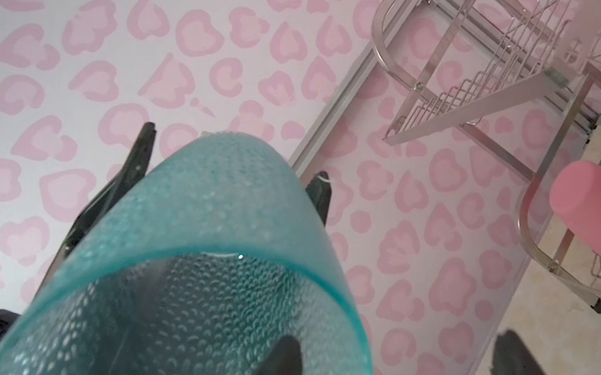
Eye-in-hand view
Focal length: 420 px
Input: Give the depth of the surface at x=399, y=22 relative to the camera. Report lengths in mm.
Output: 664 mm.
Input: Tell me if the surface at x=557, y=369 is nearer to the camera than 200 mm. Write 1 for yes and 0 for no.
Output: 0
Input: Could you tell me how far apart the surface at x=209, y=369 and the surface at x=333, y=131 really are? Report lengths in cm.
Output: 56.8 cm.
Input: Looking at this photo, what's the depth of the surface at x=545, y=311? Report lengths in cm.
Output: 54.7 cm.
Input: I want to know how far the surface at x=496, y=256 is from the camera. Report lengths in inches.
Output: 28.1 in.
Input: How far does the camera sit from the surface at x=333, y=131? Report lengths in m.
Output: 0.702 m.
